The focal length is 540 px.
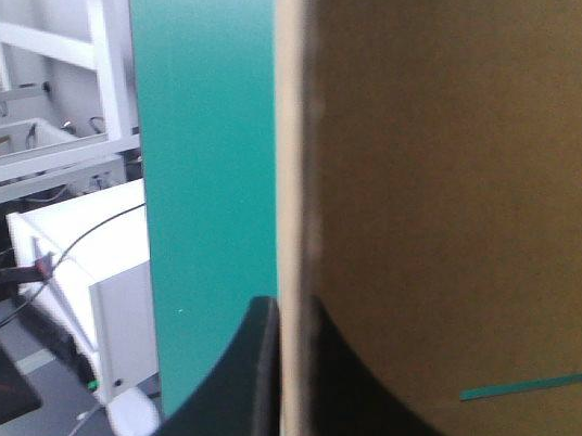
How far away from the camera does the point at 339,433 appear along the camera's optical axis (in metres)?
0.069

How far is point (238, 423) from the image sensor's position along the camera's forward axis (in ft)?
0.234

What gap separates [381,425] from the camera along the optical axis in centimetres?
7.1

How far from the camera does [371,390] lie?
0.263ft

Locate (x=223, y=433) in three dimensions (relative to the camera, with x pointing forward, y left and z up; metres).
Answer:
(0.069, 0.009, -0.027)

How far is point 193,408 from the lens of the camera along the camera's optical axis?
76 millimetres

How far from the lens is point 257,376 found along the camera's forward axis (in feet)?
0.275

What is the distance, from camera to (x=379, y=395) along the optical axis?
7.9 centimetres

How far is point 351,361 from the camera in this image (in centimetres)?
8.9

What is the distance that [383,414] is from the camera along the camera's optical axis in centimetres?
7.4
